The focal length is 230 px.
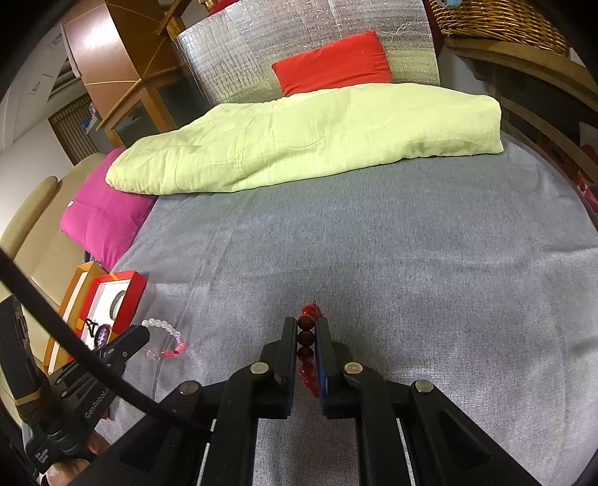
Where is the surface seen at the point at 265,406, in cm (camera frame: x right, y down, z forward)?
(-1.2, 4.5, 6.2)

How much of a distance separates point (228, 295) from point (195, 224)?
0.687 feet

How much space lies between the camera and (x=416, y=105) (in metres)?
0.280

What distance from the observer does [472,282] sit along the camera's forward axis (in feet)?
0.584

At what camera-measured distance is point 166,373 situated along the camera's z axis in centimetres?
21.8

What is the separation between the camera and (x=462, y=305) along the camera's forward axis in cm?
16.8

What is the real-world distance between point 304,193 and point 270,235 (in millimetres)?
92

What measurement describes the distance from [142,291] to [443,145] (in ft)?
1.828

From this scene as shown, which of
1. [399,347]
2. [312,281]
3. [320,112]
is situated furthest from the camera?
[320,112]

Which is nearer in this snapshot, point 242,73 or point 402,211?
point 402,211

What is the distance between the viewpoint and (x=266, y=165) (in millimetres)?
382

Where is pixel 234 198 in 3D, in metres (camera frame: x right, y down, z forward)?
(-0.129, -0.123, 0.411)

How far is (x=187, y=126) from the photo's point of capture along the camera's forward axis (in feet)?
1.860

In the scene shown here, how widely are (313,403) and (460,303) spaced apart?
0.155 meters

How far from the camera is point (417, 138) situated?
28.3 centimetres

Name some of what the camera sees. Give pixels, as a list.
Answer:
- dark red bead bracelet [307,348]

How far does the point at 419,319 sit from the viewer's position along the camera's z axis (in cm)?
17.6

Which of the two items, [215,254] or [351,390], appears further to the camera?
[215,254]
